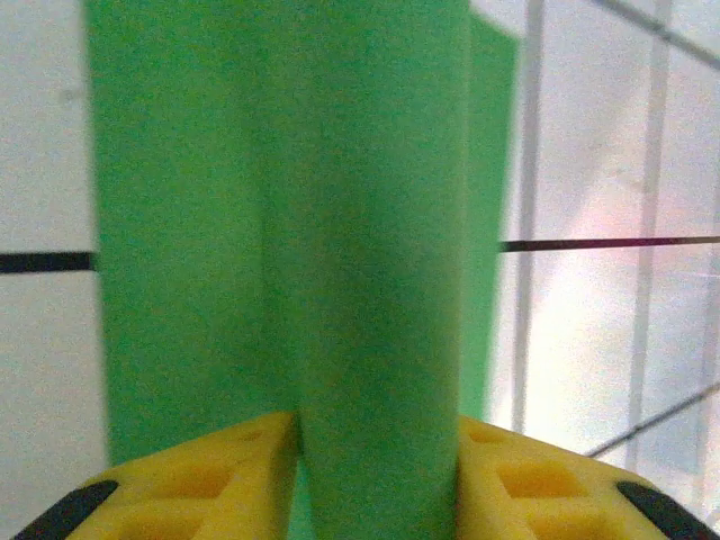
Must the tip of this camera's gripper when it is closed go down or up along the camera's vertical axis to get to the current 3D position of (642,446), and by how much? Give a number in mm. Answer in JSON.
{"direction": "down", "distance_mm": 60}

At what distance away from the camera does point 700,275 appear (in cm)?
26.5

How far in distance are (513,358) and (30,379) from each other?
0.15 metres

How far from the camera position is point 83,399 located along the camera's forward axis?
0.09 meters

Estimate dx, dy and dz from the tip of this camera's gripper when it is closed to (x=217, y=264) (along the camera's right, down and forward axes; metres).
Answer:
(-0.034, -0.036, 0.008)

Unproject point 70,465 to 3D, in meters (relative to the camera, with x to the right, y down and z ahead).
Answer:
(-0.058, 0.039, 0.088)

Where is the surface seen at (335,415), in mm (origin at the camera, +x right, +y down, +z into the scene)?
(-3, 21, 66)

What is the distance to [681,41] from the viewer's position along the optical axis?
222 millimetres

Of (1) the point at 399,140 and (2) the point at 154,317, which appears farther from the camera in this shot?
(2) the point at 154,317

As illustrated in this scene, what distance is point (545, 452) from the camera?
2.87 inches

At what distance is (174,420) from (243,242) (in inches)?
1.69

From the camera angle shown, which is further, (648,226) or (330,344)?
(648,226)

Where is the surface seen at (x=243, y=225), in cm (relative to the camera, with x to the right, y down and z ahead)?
(-2.7, -1.1, 10.4)

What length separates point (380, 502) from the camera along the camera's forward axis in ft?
0.22

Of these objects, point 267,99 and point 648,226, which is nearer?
point 267,99

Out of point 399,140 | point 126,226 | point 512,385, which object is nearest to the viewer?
point 399,140

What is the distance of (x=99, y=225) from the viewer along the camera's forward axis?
0.09 m

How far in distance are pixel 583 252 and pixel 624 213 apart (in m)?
0.04

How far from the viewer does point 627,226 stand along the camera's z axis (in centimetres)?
20.8

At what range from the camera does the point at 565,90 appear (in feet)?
0.56

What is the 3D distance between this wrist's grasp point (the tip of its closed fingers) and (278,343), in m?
0.03

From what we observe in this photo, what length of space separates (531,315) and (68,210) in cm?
15.3

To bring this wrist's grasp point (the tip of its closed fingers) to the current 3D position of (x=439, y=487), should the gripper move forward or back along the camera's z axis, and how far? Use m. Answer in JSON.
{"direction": "back", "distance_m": 0.024}

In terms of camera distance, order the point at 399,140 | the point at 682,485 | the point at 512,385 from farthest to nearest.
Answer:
the point at 682,485 → the point at 512,385 → the point at 399,140

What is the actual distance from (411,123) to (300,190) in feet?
0.06

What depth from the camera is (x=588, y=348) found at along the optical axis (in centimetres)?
19.8

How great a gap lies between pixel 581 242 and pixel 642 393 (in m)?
0.11
